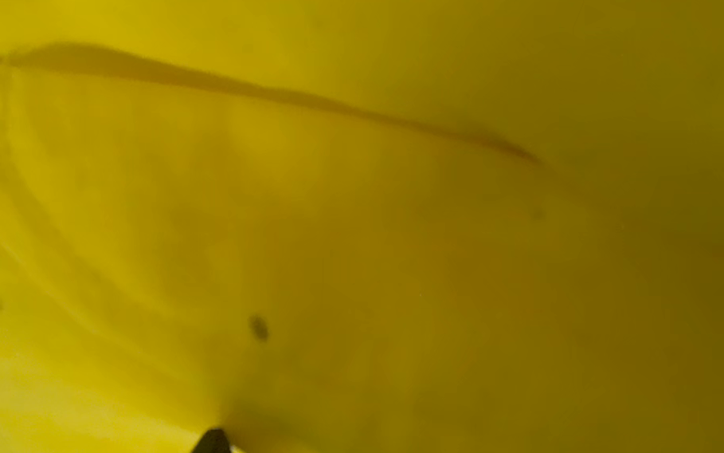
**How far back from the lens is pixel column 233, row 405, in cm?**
11.4

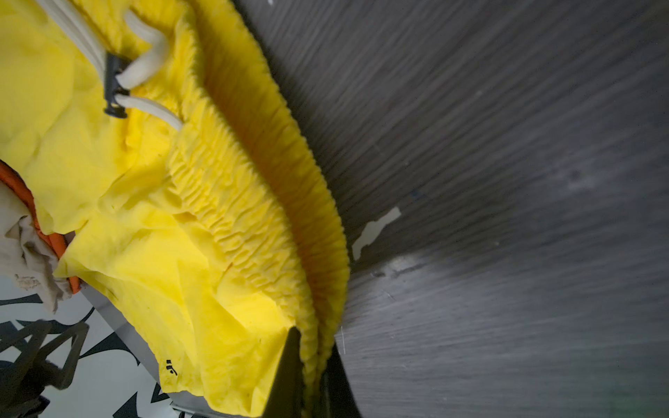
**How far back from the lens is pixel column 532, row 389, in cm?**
9.4

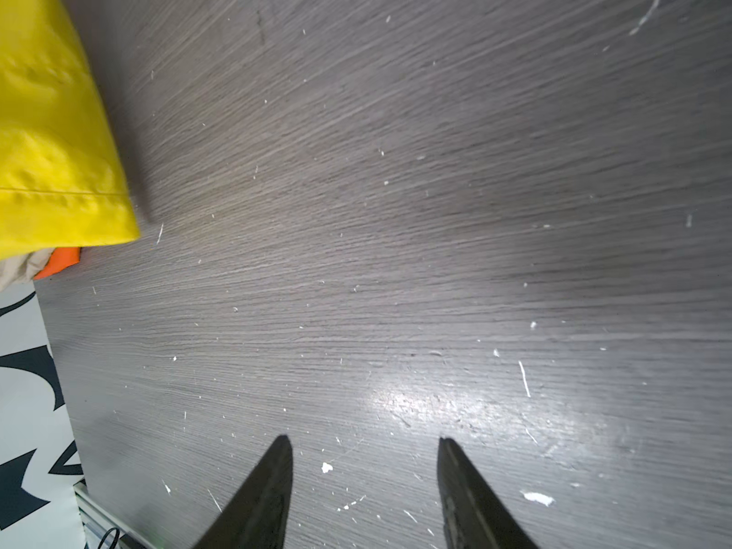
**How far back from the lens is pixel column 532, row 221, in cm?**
13.3

